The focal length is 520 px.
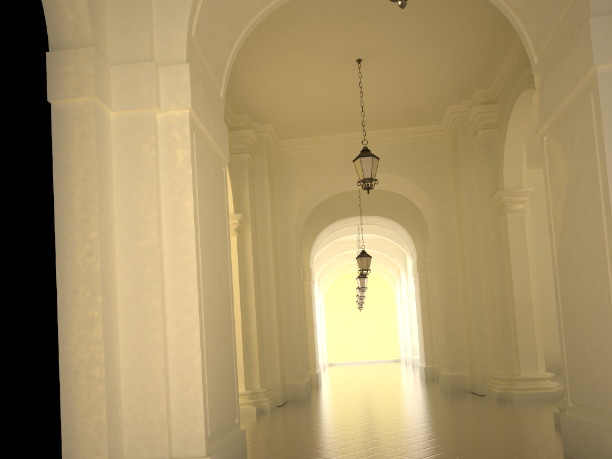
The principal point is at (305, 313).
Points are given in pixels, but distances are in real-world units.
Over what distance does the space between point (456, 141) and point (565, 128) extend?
7515mm

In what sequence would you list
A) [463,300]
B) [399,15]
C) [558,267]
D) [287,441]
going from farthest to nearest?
1. [463,300]
2. [399,15]
3. [287,441]
4. [558,267]

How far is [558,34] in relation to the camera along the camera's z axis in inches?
204

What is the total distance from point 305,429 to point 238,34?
5.70m

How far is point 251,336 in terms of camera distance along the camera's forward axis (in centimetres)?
1147

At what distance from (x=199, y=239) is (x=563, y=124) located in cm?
379

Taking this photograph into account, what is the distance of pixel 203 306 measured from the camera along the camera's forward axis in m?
4.86

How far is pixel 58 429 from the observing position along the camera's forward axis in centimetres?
431

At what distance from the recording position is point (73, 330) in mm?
4387

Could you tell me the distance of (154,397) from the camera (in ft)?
15.1

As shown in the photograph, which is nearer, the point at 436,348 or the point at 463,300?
the point at 463,300

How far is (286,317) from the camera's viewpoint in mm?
13209

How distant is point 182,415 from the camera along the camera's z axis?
467 centimetres

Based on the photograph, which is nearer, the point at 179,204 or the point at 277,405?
the point at 179,204

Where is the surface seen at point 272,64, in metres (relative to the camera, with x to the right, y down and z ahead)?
(-0.63, -4.61, 9.73)

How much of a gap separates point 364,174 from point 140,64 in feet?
17.7

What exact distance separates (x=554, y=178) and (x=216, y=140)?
3.64 meters

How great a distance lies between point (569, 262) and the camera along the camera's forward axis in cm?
533

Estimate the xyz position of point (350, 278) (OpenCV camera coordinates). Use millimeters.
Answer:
(3388, -2648, 39831)

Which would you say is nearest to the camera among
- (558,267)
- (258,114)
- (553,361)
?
(558,267)

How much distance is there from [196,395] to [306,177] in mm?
9721

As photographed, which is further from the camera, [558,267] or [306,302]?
[306,302]

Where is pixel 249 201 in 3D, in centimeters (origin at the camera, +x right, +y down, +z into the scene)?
(-126, -248, 1166)
